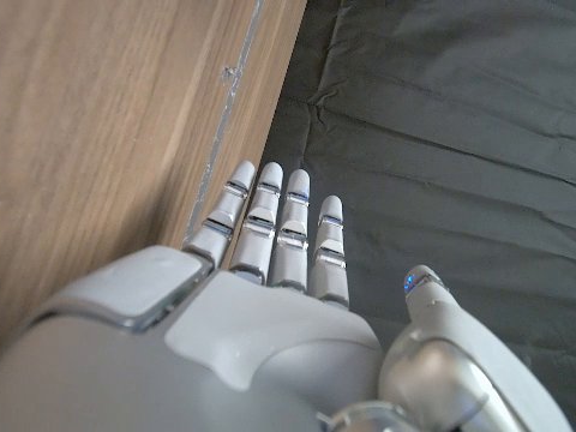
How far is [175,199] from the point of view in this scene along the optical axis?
22.5 cm

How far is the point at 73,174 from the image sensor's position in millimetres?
123

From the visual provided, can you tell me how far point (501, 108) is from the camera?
58.5 cm

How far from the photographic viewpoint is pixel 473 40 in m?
0.599

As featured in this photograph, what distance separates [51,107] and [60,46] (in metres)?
0.020

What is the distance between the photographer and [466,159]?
579 mm

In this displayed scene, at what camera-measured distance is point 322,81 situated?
603 mm

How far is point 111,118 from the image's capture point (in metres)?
0.135

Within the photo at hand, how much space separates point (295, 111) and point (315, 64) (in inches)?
4.30

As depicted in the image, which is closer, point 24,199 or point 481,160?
point 24,199

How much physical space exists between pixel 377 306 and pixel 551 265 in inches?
16.44

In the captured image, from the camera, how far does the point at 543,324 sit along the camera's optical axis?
54.5cm

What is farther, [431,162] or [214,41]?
[431,162]

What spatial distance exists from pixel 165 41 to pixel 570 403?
934 millimetres

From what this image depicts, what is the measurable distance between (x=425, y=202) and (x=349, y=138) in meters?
0.215

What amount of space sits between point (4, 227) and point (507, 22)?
2.952ft

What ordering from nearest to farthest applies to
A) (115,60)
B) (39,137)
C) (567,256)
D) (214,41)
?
(39,137) < (115,60) < (214,41) < (567,256)

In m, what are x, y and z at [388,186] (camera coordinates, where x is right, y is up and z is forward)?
(0.226, 0.060, 0.579)

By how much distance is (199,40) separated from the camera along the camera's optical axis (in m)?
0.196

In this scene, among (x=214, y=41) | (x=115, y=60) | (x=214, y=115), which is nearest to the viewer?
(x=115, y=60)

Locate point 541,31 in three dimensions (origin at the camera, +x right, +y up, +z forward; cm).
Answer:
(60.7, 40.6, 59.4)

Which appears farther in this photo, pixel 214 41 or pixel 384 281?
pixel 384 281

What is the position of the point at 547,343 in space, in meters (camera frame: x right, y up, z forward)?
(0.590, -0.268, 0.542)
